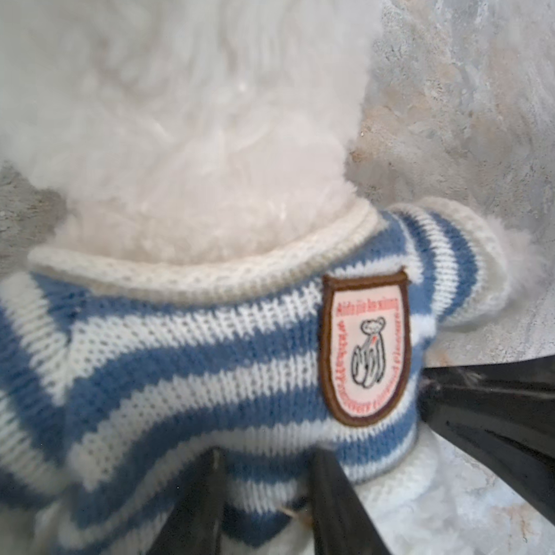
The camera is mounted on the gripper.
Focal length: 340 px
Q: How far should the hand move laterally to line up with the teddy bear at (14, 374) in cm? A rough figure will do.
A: left 5
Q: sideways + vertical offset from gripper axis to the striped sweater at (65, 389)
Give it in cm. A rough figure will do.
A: left 4, then up 3
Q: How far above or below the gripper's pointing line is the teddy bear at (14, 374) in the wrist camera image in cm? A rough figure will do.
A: up 4
